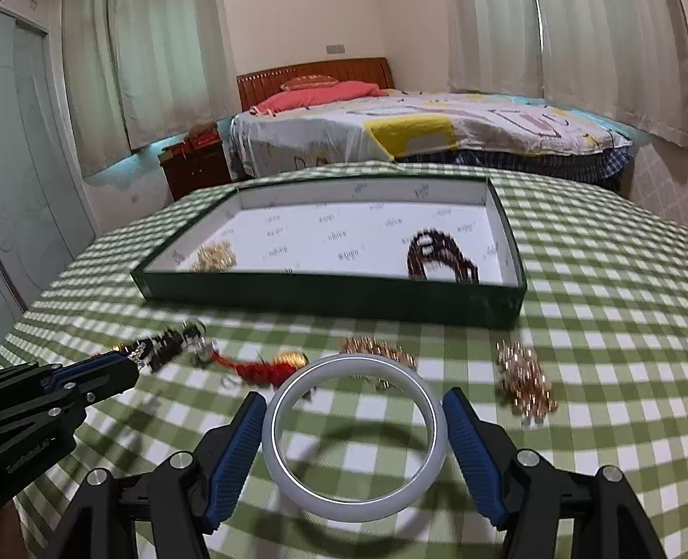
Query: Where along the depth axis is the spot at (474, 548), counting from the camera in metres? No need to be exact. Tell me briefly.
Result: Somewhere near 0.08 m.
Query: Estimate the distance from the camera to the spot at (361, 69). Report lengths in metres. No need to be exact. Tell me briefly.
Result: Close to 2.41 m.
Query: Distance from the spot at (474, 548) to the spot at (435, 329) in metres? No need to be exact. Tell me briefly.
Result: 0.13 m
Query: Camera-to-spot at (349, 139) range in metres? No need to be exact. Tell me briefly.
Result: Roughly 0.63 m from the viewpoint.
